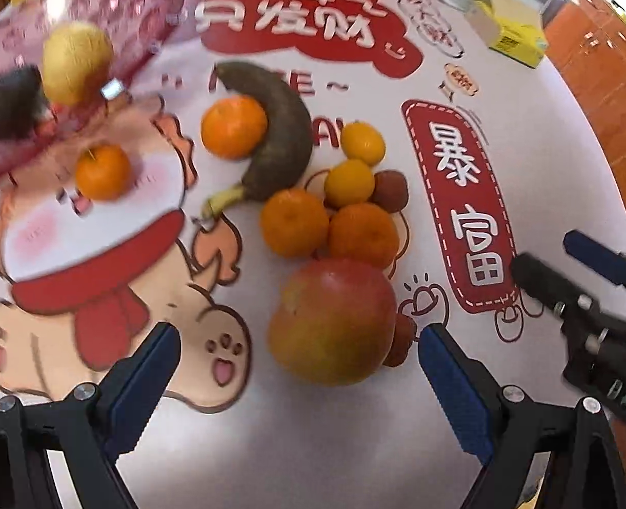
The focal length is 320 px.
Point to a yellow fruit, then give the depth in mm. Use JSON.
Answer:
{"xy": [77, 60], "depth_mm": 142}

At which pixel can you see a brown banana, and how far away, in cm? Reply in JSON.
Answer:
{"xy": [277, 134], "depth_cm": 19.6}

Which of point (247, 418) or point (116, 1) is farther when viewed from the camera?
point (116, 1)

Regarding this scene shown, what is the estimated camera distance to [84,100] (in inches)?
6.82

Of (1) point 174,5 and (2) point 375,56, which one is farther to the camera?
(2) point 375,56

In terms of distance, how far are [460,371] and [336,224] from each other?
0.117 metres

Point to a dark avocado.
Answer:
[11, 109]

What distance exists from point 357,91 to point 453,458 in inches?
12.64

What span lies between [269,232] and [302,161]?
59 millimetres

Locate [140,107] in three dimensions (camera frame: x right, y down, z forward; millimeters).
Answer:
(-140, -119, 209)

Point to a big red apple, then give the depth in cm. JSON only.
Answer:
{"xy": [334, 321], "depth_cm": 13.5}

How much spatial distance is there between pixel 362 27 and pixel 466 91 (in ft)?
0.482

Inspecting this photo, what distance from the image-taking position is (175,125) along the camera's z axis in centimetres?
21.1

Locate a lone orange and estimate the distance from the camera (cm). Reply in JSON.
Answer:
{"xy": [103, 173], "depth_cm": 15.9}

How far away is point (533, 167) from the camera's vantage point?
11.86 inches

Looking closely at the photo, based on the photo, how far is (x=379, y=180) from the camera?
20.8 centimetres

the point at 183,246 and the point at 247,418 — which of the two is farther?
the point at 183,246

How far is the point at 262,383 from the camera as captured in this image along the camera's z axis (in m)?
0.175

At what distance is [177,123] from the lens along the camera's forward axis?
0.695 ft

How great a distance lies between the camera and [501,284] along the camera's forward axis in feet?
0.779

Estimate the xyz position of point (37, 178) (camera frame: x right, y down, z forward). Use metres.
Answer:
(-0.215, -0.058, 0.172)

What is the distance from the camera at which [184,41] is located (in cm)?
24.1
